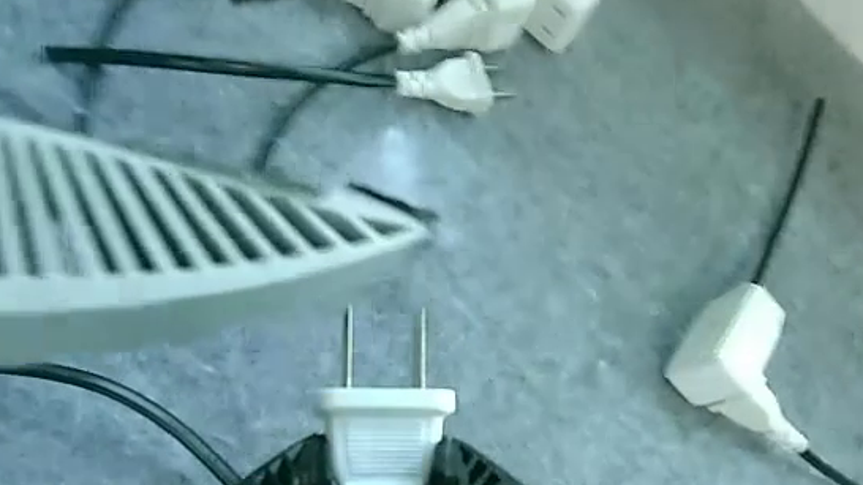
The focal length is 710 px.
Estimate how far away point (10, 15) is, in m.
0.235
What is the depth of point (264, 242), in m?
0.074
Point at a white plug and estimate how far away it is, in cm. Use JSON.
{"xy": [718, 365], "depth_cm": 26.0}
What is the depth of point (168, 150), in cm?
24.0
